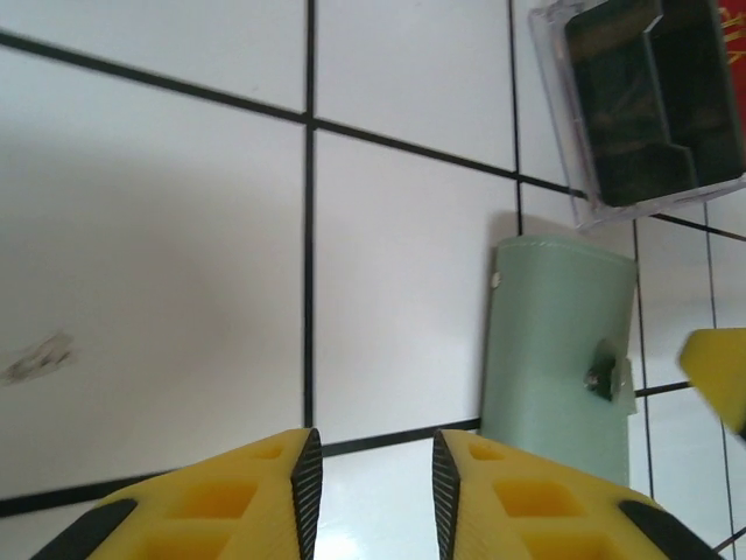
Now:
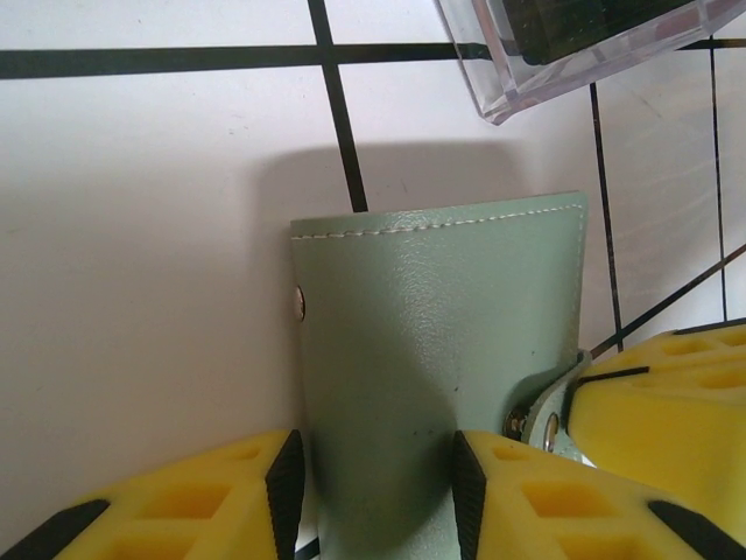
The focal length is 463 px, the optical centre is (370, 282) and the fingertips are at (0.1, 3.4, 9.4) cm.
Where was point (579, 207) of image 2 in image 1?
[630, 267]
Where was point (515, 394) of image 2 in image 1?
[593, 360]
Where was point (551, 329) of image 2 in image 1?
[613, 335]
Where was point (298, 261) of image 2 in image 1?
[500, 259]
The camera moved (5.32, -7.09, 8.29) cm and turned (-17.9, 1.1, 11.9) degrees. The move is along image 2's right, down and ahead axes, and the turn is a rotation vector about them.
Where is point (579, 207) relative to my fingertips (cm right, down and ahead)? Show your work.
In image 1: (630, 267)
Lens distortion: small
Corrected for the turn = (630, 267) rotated by (17.9, -1.1, -11.9) degrees = (614, 60)
Disparity in y = 60 - 207 = -147 px
Pixels from centre = 60 - 282 = -222 px
Depth = (focal length * move down - pixels from centre * move ahead) / disparity = (463 * (-7.09) - (-222) * 8.29) / (-147) = (-3282.67 - (-1840.38)) / (-147) = -1442.29 / (-147) = 9.8 cm
Right of the camera = (x - centre x) * depth / focal length = (579 - 370) * 9.8 / 463 = 4.4 cm
Down from the camera = (y - centre y) * depth / focal length = (207 - 282) * 9.8 / 463 = -1.6 cm
From the fingertips = (right, down, depth) - fingertips = (4.4, -1.6, 9.8) - (0.1, 3.4, 9.4) = (4.3, -5.0, 0.4) cm
Would closing now pinch that exact spot? no
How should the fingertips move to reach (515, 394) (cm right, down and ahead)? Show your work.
In image 1: (593, 360)
Lens distortion: small
Corrected for the turn = (593, 360) rotated by (17.9, -1.1, -11.9) degrees = (581, 168)
Disparity in y = 168 - 394 = -226 px
Pixels from centre = 168 - 282 = -114 px
Depth = (focal length * move down - pixels from centre * move ahead) / disparity = (463 * (-7.09) - (-114) * 8.29) / (-226) = (-3282.67 - (-945.06)) / (-226) = -2337.61 / (-226) = 10.3 cm
Right of the camera = (x - centre x) * depth / focal length = (515 - 370) * 10.3 / 463 = 3.2 cm
Down from the camera = (y - centre y) * depth / focal length = (394 - 282) * 10.3 / 463 = 2.5 cm
From the fingertips = (right, down, depth) - fingertips = (3.2, 2.5, 10.3) - (0.1, 3.4, 9.4) = (3.1, -0.9, 0.9) cm
Would closing now pinch that exact spot? maybe
